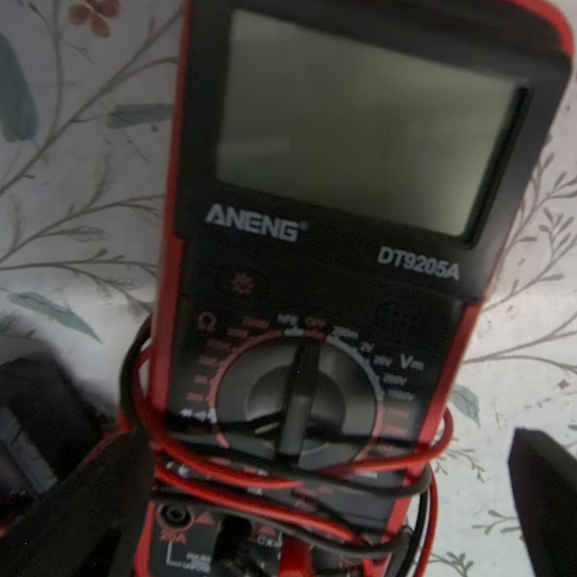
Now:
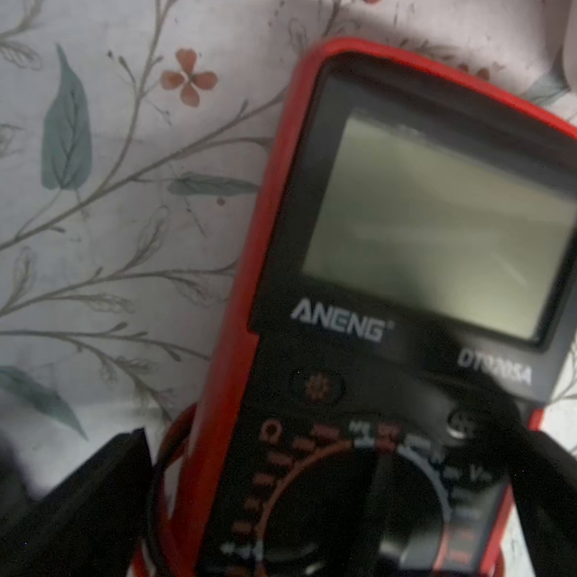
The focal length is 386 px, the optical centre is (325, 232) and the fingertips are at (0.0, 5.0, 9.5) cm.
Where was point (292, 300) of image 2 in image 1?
[205, 205]
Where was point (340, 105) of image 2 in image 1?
[218, 5]
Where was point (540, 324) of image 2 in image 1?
[472, 218]
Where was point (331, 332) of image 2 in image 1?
[247, 234]
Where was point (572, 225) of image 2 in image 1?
[504, 108]
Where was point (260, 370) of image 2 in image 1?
[189, 270]
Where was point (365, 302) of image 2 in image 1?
[277, 205]
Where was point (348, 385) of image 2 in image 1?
[272, 282]
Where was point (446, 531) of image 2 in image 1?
[380, 409]
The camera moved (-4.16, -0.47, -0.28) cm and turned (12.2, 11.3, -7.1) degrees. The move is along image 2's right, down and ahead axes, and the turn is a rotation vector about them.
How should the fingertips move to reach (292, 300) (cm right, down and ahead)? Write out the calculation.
Match in image 1: (205, 205)
Lens distortion: small
Corrected for the turn = (205, 205) rotated by (-12.2, -11.3, 7.1) degrees = (114, 268)
Parallax in x = 114 - 292 = -178 px
Pixels from centre = 114 - 325 = -211 px
Depth = (focal length * move right - pixels from centre * move ahead) / parallax = (386 * (-4.16) - (-211) * (-0.28)) / (-178) = (-1605.76 - 59.08) / (-178) = -1664.84 / (-178) = 9.4 cm
Right of the camera: about -0.8 cm
Down from the camera: about 1.5 cm
Offset = (right, down, depth) - fingertips = (-0.8, 1.5, 9.4) - (0.0, 5.0, 9.5) = (-0.8, -3.5, -0.1) cm
Would the fingertips close on that exact spot? no
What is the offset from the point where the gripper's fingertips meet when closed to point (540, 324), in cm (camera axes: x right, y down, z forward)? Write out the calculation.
Match in image 1: (472, 218)
Lens distortion: small
Corrected for the turn = (472, 218) rotated by (-12.2, -11.3, 7.1) degrees = (387, 313)
Parallax in x = 387 - 540 = -153 px
Pixels from centre = 387 - 325 = 62 px
Depth = (focal length * move right - pixels from centre * move ahead) / parallax = (386 * (-4.16) - 62 * (-0.28)) / (-153) = (-1605.76 - (-17.36)) / (-153) = -1588.4 / (-153) = 10.4 cm
Right of the camera: about 5.8 cm
Down from the camera: about 2.3 cm
Offset = (right, down, depth) - fingertips = (5.8, 2.3, 10.4) - (0.0, 5.0, 9.5) = (5.8, -2.7, 0.9) cm
Would the fingertips close on that exact spot? no
